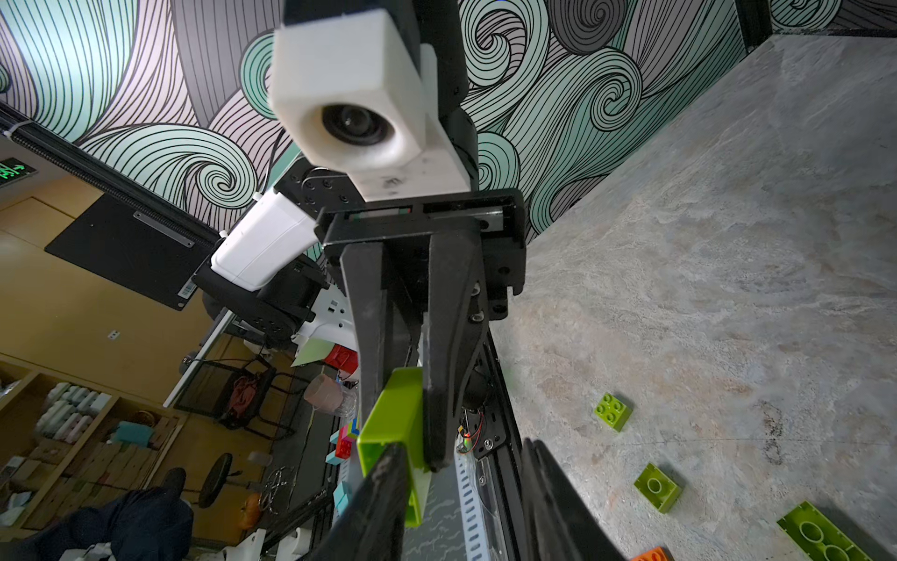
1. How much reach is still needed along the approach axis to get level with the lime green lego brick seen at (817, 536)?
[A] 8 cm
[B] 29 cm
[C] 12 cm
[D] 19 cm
A
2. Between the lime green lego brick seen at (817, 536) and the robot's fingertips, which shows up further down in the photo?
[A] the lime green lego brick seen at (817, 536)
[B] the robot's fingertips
A
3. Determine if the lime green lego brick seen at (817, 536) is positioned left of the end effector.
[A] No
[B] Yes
A
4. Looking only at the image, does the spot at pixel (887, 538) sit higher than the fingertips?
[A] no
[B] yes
A
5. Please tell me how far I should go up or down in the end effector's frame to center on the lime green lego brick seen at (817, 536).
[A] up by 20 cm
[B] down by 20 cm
B
